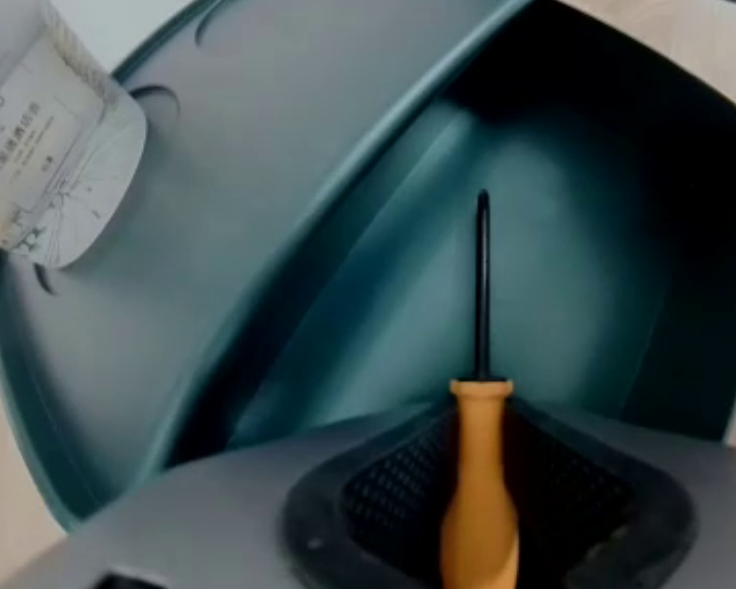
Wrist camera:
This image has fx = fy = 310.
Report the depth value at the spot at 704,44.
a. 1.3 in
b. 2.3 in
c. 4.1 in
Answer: c
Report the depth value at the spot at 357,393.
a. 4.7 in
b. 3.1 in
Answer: a
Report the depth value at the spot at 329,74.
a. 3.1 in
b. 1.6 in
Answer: a
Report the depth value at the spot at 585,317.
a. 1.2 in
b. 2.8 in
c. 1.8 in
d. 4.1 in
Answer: d
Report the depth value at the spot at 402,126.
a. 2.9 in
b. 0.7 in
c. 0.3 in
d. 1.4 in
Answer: a
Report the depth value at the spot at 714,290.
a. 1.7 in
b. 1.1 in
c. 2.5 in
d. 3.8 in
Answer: c
